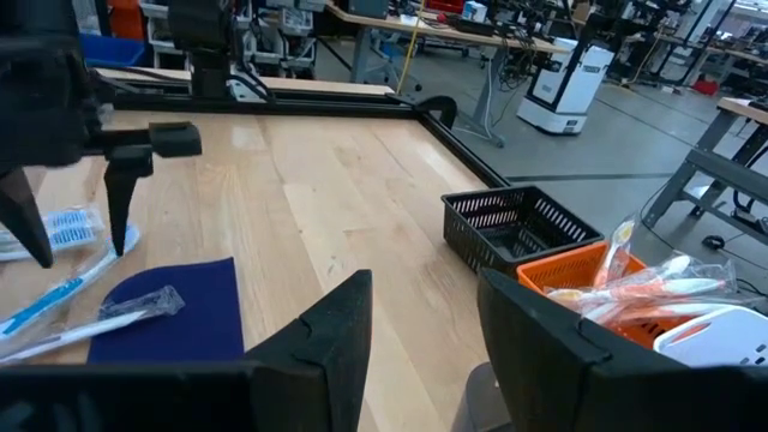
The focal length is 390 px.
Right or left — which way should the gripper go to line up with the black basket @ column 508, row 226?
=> right
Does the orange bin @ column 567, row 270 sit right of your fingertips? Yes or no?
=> Yes.
